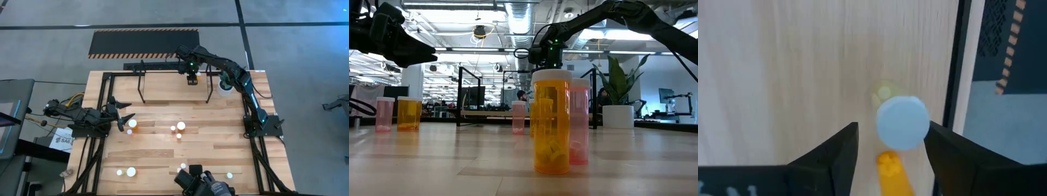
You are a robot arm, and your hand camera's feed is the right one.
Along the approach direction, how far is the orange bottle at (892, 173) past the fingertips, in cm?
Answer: 1.4 cm.
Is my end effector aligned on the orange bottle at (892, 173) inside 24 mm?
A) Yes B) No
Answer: B
